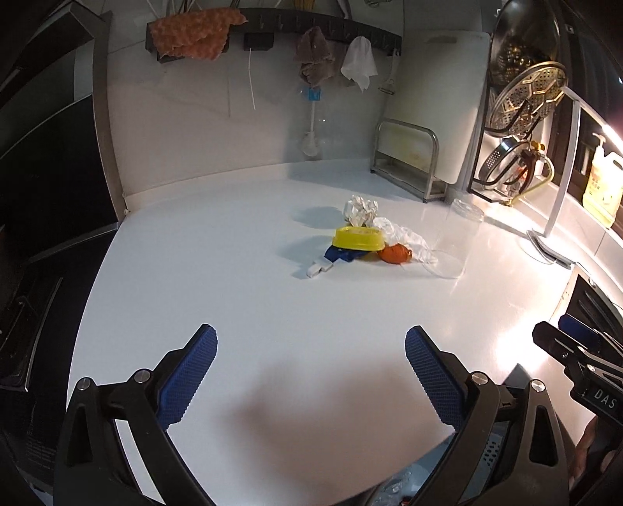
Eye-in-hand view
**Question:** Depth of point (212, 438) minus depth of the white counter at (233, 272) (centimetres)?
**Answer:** -15.6

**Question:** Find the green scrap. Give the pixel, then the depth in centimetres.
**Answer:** Not in view

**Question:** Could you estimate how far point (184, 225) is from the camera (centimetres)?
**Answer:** 38.2

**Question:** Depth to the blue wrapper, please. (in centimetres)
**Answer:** 31.4

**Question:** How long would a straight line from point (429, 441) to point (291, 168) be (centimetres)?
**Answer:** 58.7

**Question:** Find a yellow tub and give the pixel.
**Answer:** (359, 238)

